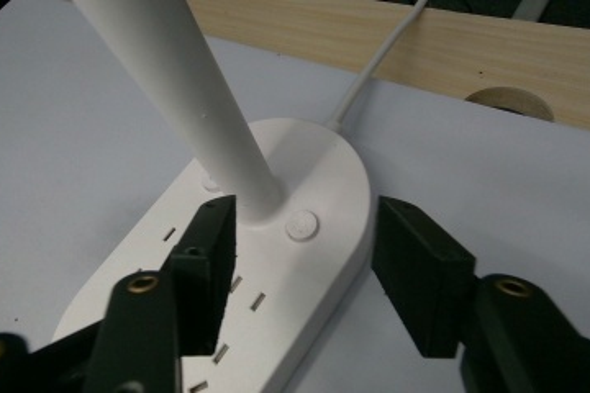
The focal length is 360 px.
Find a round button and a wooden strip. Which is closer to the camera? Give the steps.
Round button: at (300, 223), depth ~ 15.0 cm
Wooden strip: at (446, 56), depth ~ 23.8 cm
Compare the depths: 15.0 < 23.8
Closer: round button
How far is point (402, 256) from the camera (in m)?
0.084
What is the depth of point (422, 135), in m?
0.191
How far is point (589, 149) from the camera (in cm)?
16.2
